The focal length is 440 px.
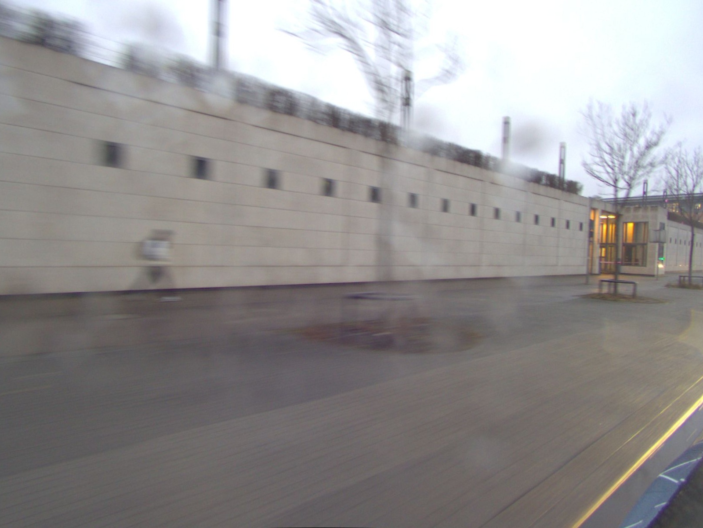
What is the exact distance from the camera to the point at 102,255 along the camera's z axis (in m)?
10.5

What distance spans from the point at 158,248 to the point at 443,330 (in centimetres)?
657

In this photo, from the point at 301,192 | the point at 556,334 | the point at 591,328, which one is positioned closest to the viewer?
the point at 556,334

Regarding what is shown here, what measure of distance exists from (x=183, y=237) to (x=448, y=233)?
12.7 m

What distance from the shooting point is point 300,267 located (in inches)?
578

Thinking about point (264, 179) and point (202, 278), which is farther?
point (264, 179)

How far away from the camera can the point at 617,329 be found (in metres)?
9.12

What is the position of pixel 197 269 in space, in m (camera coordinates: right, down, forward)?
(-4.40, 0.16, 12.17)

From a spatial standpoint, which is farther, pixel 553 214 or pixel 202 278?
pixel 553 214

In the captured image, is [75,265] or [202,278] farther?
[202,278]

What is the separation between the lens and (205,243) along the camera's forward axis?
12.3 meters

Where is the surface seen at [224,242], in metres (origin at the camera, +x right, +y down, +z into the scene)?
(-3.79, -0.62, 12.75)

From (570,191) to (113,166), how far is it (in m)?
28.4

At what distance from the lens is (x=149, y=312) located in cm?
827

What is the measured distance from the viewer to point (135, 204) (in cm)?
1091

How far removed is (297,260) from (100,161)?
655cm

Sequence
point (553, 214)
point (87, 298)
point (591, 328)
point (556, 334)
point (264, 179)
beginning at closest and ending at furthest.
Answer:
point (556, 334) < point (591, 328) < point (87, 298) < point (264, 179) < point (553, 214)

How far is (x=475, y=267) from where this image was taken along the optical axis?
879 inches

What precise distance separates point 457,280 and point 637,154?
805cm

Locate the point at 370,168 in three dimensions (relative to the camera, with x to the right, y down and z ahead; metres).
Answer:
(0.71, -3.54, 16.93)

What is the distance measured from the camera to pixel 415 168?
1882 cm

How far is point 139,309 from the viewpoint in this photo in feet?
28.5

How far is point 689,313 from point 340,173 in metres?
11.1
